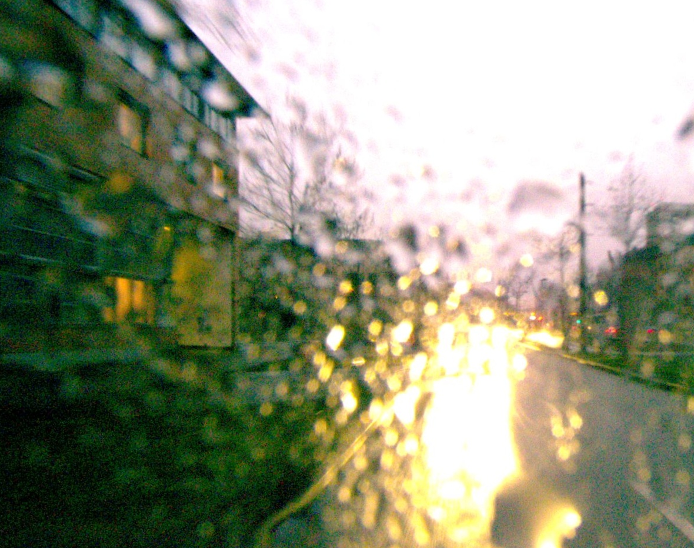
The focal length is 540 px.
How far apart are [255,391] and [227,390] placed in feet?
2.49

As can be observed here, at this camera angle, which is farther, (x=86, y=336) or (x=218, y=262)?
(x=218, y=262)

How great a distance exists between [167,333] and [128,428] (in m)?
16.2

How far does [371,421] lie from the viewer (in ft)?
29.1

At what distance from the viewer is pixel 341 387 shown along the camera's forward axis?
1459 cm

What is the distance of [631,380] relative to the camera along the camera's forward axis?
12769mm

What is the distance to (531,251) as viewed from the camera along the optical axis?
29.1 metres

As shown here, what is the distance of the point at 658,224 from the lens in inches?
682

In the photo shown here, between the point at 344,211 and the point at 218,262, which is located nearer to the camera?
the point at 344,211

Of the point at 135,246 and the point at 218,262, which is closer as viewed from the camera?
the point at 135,246

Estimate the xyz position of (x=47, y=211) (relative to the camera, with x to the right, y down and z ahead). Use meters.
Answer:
(-8.52, -1.73, 19.32)

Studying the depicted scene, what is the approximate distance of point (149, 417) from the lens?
10.4 m

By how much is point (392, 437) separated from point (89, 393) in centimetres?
832

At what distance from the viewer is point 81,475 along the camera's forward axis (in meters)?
6.49

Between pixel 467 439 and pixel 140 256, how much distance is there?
18.8m

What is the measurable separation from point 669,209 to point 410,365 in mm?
11483

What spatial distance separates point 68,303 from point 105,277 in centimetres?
186

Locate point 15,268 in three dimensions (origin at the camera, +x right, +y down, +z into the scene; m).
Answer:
(-8.93, -0.01, 18.27)

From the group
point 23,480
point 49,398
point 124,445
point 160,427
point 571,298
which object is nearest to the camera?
point 23,480

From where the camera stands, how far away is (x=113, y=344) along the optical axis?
70.6ft

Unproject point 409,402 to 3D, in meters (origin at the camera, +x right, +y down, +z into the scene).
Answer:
(1.47, 2.90, 11.92)

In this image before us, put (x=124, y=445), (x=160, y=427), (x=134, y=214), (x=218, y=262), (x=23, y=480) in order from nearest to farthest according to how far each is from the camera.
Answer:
(x=23, y=480), (x=124, y=445), (x=160, y=427), (x=134, y=214), (x=218, y=262)

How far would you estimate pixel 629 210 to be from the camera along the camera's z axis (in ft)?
60.4
